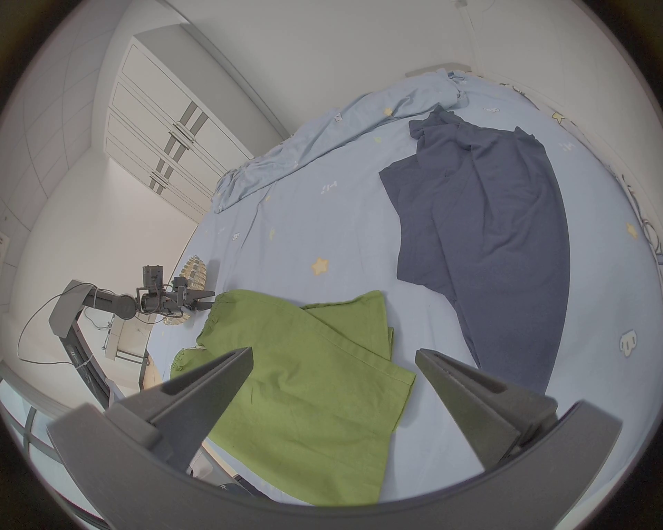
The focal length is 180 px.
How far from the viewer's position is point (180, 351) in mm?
351

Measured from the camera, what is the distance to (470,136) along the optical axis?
265 mm

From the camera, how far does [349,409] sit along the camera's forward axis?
170 millimetres

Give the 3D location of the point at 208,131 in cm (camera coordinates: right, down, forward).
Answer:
(-91.0, -99.0, 96.7)

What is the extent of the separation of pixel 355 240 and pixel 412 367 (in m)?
0.220

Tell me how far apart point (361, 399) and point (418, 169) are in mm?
394

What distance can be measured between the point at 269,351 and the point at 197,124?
5.270ft

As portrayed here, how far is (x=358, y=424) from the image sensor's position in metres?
0.168

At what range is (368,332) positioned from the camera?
0.215 m

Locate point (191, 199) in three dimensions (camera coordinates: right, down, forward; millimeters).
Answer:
(-1592, -743, 1645)

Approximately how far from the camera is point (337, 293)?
0.285m

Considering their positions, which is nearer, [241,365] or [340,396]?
[241,365]

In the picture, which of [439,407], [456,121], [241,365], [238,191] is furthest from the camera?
[238,191]

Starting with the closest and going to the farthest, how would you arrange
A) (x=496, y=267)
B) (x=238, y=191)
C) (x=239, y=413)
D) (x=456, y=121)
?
(x=496, y=267)
(x=239, y=413)
(x=456, y=121)
(x=238, y=191)

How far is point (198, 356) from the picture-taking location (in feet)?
1.092

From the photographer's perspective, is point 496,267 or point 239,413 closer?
point 496,267

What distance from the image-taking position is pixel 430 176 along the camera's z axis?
0.937 feet

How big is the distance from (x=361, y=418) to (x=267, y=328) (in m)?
0.194

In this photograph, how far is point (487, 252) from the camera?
0.606 feet

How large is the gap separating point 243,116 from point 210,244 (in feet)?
3.723

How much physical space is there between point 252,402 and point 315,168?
65.3 centimetres

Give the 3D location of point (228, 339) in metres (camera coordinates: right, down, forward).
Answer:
(-0.192, 0.139, 0.294)

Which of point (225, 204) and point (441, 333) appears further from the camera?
point (225, 204)
